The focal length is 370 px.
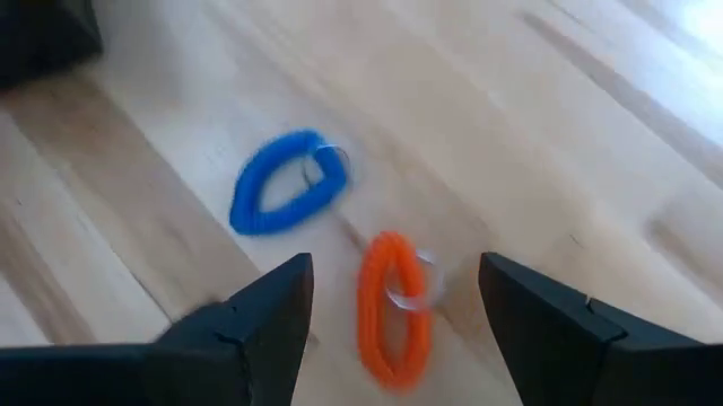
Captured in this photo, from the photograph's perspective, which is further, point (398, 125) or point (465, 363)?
point (398, 125)

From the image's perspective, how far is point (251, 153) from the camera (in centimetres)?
17.1

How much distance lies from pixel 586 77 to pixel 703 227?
8.3 cm

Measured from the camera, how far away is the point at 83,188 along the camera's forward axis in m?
0.170

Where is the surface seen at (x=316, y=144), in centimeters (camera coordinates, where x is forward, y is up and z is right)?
(16.7, 2.6, -2.4)

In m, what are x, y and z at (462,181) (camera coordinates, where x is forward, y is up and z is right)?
(0.165, 0.010, 0.042)

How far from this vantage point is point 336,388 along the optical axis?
0.150 metres

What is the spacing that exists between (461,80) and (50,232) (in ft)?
0.670

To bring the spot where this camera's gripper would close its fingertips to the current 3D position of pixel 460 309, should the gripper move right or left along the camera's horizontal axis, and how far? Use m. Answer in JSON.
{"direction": "right", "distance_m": 0.028}

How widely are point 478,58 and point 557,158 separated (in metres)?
0.061

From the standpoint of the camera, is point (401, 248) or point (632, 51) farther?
point (632, 51)

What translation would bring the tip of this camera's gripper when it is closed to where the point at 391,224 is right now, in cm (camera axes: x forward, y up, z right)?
(5.3, 0.8, -0.1)

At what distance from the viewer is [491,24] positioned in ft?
0.589

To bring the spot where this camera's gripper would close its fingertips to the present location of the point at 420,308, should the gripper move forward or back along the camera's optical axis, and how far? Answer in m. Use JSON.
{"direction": "forward", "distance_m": 0.041}

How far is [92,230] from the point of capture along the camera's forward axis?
0.545ft

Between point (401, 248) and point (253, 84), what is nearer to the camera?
point (401, 248)

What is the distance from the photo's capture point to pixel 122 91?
17.9 centimetres

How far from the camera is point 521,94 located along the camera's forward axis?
0.172 metres

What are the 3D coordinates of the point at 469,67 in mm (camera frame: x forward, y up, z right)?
(176, 65, 48)

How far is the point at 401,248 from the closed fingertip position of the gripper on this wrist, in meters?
0.043

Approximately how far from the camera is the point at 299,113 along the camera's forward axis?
0.570 ft

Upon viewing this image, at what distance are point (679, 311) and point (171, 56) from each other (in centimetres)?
26.0

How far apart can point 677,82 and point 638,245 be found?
0.266 ft

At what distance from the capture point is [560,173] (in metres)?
0.164

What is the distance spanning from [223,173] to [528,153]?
0.140m
